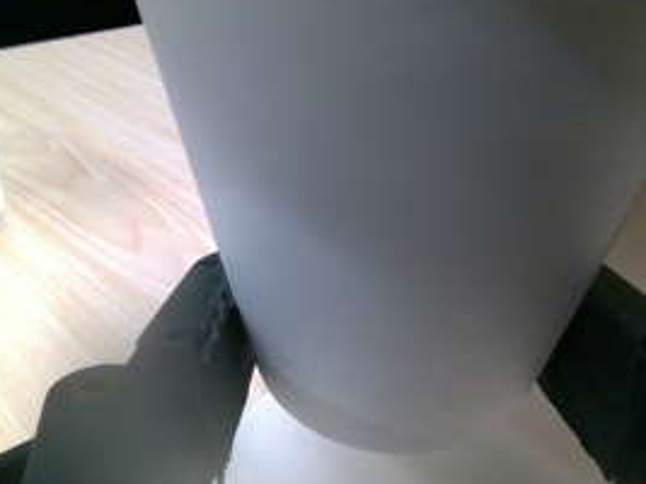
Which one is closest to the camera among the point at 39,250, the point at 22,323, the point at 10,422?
the point at 10,422

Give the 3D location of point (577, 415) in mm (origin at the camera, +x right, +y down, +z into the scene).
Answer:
(40, 27, 80)

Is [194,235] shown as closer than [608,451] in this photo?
No

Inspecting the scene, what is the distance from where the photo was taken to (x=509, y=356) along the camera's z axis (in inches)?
2.63

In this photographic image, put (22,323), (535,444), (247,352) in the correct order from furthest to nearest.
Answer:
(22,323) → (535,444) → (247,352)

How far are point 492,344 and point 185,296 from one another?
46 millimetres

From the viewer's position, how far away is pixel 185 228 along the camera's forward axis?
0.277 meters

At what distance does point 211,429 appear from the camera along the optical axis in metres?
0.074

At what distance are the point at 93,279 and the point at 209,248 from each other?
5.5 cm

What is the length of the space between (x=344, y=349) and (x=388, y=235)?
0.019m

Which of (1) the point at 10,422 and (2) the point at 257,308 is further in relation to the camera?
(1) the point at 10,422

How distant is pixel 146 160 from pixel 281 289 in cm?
30.0

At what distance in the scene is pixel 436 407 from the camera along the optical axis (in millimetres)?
70

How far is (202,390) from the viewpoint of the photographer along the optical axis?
72 mm

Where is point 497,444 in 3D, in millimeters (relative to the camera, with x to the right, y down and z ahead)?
(54, 63, 159)

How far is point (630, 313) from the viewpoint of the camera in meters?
0.072

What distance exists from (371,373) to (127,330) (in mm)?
174

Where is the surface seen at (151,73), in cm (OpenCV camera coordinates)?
(-15.2, -15.0, 47.8)

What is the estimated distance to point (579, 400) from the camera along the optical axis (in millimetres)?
80

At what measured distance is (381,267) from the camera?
0.055 m

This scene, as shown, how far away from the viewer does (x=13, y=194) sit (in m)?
0.303

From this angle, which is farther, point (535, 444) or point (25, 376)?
point (25, 376)
